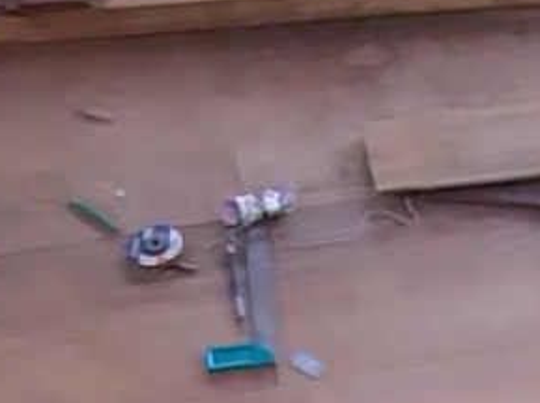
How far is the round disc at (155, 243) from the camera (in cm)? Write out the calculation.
Endpoints: (127, 246), (184, 246)
Real span ≈ 9.3 cm
Span in pixels = 184 − 127 = 57 px
Focal length ≈ 1080 px
Depth = focal length × real span / span in pixels = 1080 × 9.3 / 57 = 176.2 cm
